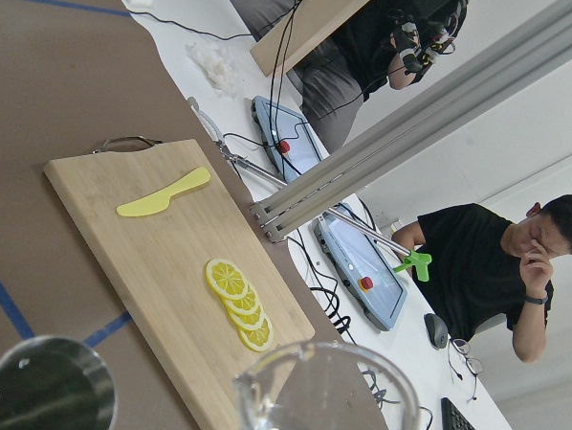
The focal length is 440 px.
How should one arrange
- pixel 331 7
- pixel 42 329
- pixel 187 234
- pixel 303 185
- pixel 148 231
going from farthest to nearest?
pixel 331 7 → pixel 303 185 → pixel 187 234 → pixel 148 231 → pixel 42 329

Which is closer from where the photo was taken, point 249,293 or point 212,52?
point 249,293

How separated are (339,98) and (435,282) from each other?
75.2 cm

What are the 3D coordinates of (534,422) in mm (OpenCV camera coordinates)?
(1160, 971, 2068)

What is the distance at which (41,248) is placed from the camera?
402 millimetres

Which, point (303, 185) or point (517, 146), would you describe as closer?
point (303, 185)

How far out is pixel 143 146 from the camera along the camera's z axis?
56.6 cm

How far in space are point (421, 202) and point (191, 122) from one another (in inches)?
80.18

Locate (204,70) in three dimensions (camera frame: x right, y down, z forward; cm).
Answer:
(-18.7, -33.0, 101.0)

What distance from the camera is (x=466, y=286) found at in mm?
1577

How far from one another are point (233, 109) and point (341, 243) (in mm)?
402

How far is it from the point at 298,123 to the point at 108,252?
858 mm

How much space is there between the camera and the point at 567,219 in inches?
53.80

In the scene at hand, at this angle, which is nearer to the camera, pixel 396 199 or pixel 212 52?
pixel 212 52

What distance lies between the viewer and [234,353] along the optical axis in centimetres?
49.2

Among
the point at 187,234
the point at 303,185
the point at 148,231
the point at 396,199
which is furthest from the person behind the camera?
the point at 396,199

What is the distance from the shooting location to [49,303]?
0.382 meters

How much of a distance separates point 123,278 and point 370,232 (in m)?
0.778

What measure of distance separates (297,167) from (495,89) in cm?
60.7

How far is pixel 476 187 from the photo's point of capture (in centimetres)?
236.2

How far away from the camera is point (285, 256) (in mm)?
680

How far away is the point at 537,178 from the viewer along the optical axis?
223.3cm

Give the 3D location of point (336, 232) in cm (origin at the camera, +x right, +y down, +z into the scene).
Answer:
(11.9, 4.1, 105.3)
